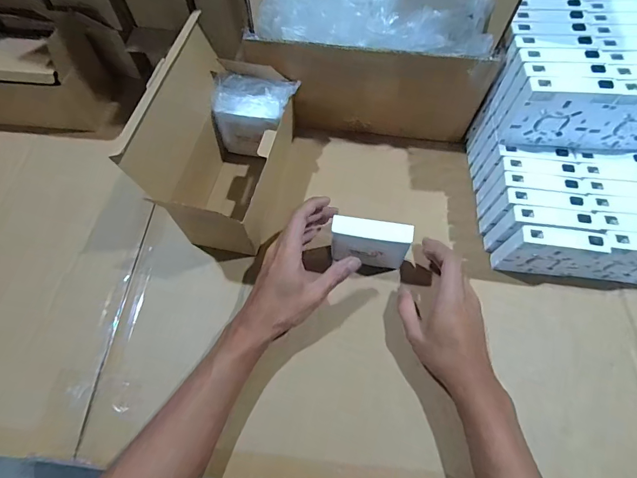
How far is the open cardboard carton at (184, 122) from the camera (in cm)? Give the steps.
Endpoints: (131, 114), (279, 229)
Physical size: about 22.7 cm
Size in the image = sqrt((279 - 131)^2 + (229 - 114)^2) = 187 px
Focal length: about 380 px
Distance = focal length * physical size / size in the image = 380 * 22.7 / 187 = 46.1 cm
